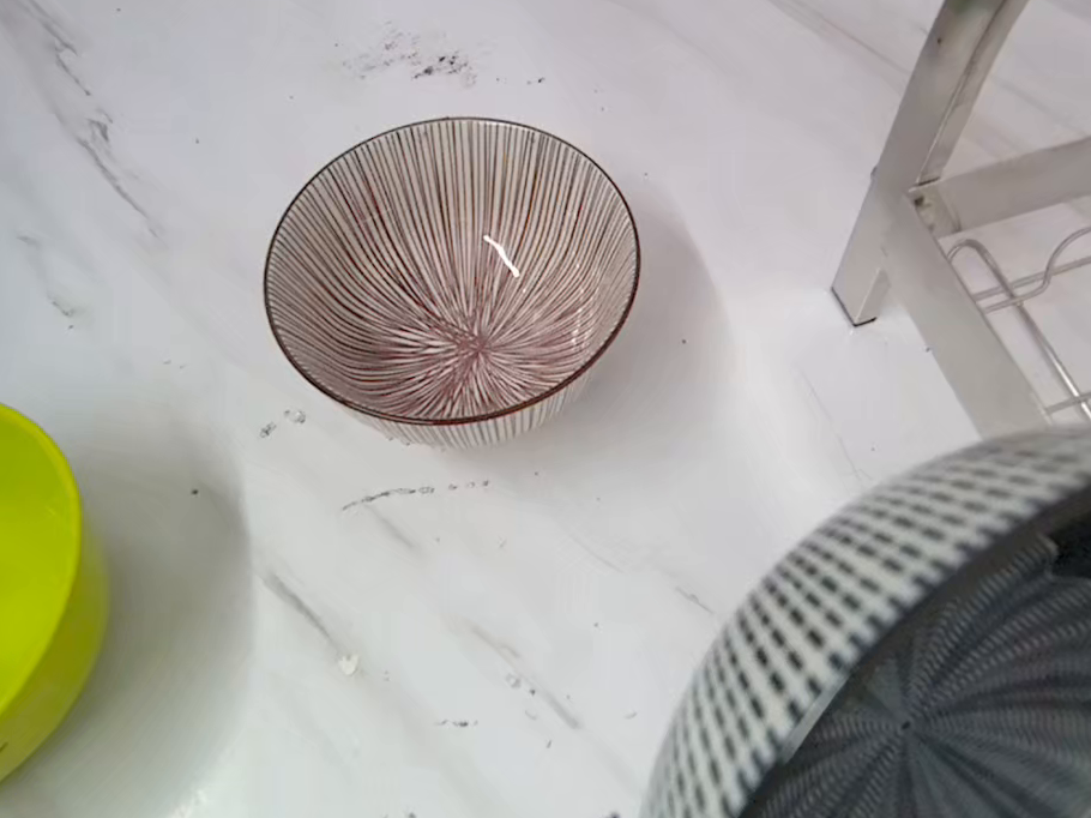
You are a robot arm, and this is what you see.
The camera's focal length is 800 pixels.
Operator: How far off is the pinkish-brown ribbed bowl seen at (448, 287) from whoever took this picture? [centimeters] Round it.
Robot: 30 cm
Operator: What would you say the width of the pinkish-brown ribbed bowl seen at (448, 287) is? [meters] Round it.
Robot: 0.11 m
